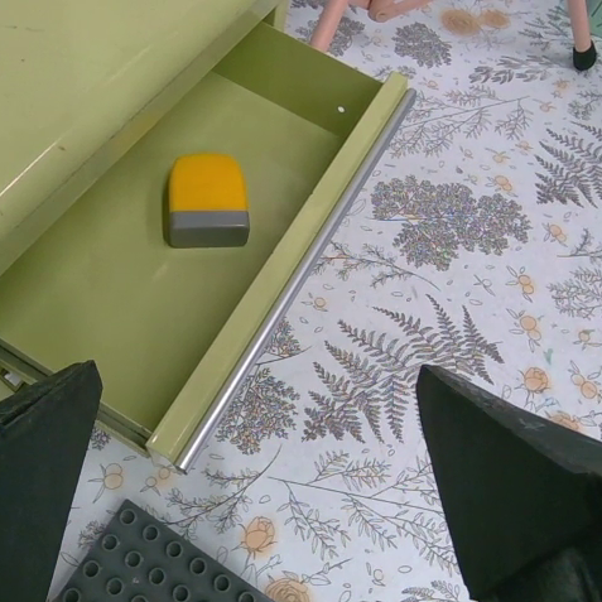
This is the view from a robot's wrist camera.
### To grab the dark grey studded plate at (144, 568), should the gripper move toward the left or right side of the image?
left

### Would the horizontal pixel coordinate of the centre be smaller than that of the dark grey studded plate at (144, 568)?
no

